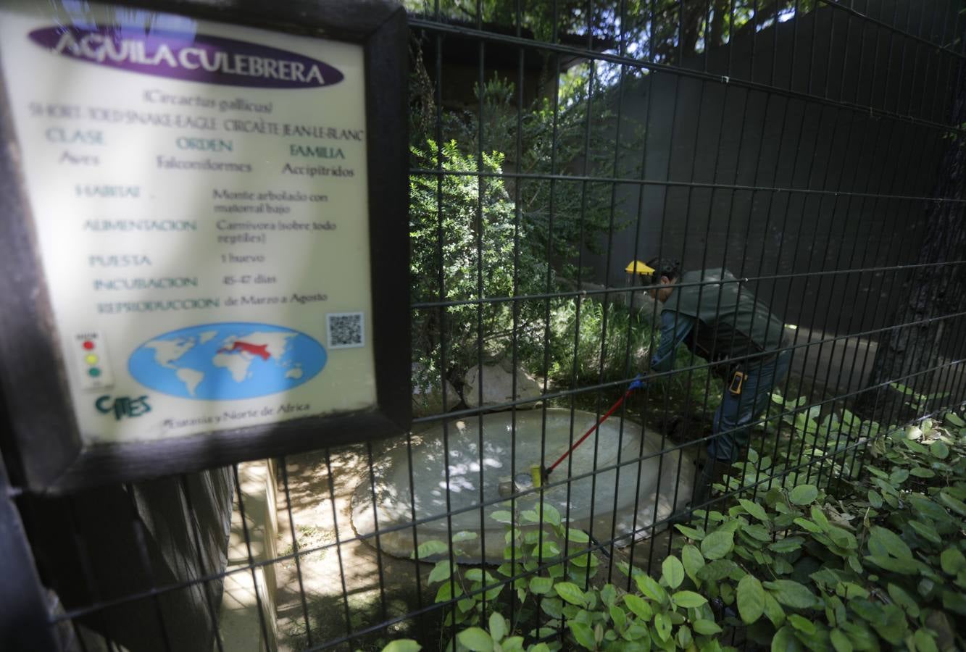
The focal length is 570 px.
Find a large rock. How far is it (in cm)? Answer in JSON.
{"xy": [499, 387], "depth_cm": 398.8}
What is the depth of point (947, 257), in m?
2.93
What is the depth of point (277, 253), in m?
1.11
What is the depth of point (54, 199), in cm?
98.9
